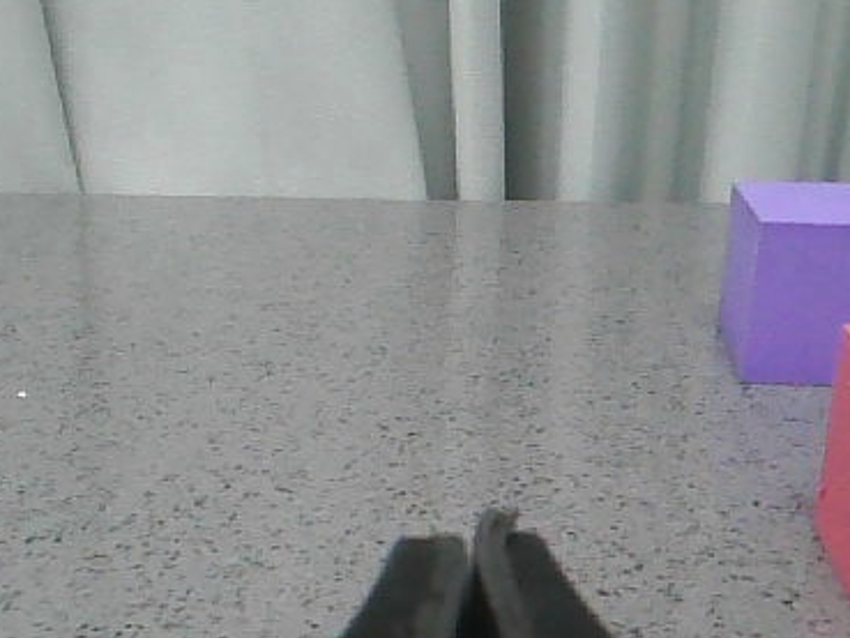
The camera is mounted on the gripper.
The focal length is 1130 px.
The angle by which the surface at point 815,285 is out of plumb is 0°.
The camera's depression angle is 20°.
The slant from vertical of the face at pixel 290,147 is 2°.
